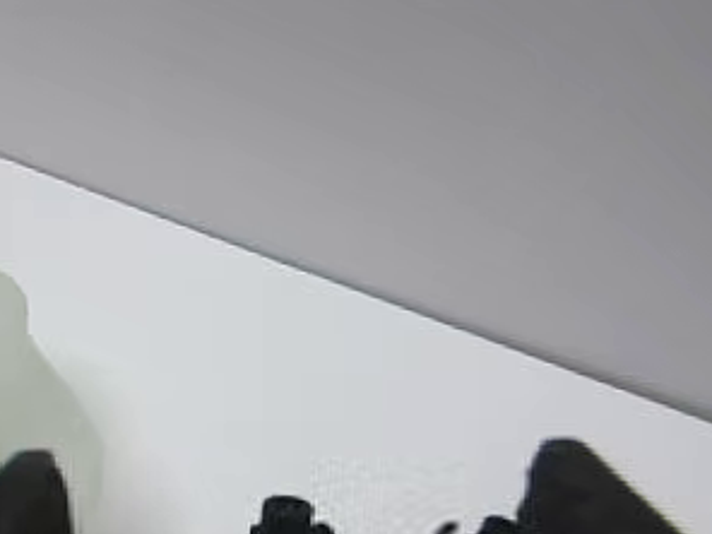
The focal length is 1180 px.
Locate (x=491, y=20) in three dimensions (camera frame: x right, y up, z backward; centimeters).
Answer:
(3.2, 5.9, -28.5)

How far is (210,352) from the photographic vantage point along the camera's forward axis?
1.097 ft

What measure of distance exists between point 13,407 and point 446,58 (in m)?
0.137

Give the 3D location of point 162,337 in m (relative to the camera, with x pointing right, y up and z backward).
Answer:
(-0.056, -0.021, -0.338)

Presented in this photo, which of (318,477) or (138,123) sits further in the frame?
(138,123)

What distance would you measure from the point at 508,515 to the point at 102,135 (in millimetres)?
174

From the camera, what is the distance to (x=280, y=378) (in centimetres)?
32.9

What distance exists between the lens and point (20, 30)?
360 millimetres

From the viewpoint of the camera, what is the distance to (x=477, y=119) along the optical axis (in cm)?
30.3

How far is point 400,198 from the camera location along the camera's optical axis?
1.081 feet

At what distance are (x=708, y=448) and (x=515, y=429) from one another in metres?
0.050

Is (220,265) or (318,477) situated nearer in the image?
(318,477)

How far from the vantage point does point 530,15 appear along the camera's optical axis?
0.279 m

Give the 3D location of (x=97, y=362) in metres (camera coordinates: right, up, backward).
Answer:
(-0.073, -0.027, -0.330)

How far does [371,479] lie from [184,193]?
117mm

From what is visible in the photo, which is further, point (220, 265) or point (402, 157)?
point (220, 265)

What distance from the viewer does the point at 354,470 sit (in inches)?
12.04

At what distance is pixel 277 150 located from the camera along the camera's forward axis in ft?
1.117

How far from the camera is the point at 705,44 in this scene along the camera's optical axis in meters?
0.265

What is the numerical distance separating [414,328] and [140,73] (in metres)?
0.110

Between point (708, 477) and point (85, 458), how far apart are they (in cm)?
15.8
